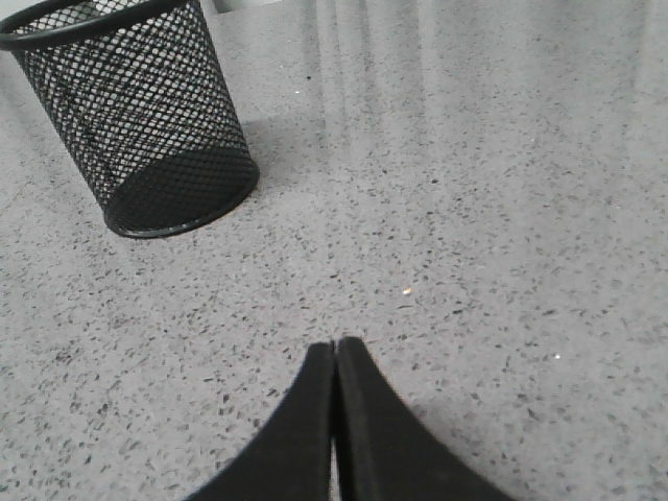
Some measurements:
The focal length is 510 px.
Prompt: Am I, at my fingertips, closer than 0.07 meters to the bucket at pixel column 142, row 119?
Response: nope

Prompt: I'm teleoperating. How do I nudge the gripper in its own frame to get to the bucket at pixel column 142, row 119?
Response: left by 0.082 meters, up by 0.042 meters, forward by 0.126 meters

